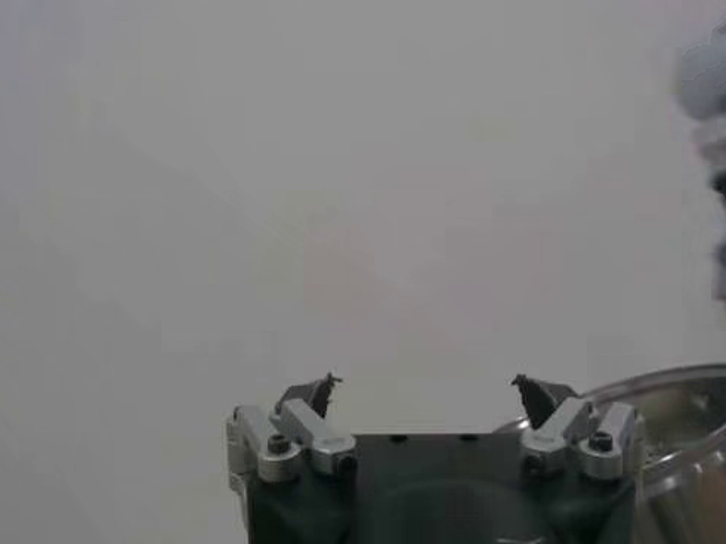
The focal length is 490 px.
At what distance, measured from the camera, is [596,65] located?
0.868 metres

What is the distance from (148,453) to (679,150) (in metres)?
1.021

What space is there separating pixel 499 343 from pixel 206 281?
0.446m

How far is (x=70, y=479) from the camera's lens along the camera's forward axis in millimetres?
652

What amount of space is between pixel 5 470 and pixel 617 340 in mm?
890

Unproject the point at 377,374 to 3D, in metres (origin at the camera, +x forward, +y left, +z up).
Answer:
(0.714, -0.023, -0.150)

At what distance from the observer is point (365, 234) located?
75.2 cm

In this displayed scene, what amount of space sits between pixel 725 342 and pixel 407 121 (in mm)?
667

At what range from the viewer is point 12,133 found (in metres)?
0.711

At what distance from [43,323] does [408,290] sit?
0.503 m

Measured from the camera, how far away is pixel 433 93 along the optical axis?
810 millimetres

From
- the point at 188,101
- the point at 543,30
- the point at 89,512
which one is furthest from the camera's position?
the point at 543,30

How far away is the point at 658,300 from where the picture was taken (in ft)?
2.613

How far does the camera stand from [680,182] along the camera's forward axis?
2.812 ft

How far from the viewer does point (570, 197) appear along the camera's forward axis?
32.06 inches

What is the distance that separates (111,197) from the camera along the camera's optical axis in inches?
28.17

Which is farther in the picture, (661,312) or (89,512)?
(661,312)

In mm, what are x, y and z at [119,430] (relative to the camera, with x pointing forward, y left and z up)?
(669, 323, -211)

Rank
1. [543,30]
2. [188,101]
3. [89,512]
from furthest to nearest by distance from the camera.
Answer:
[543,30], [188,101], [89,512]

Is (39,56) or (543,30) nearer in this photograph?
(39,56)

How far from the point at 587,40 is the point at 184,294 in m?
0.832

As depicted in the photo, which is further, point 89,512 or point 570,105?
point 570,105

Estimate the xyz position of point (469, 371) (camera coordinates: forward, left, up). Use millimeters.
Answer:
(730, -163, -152)
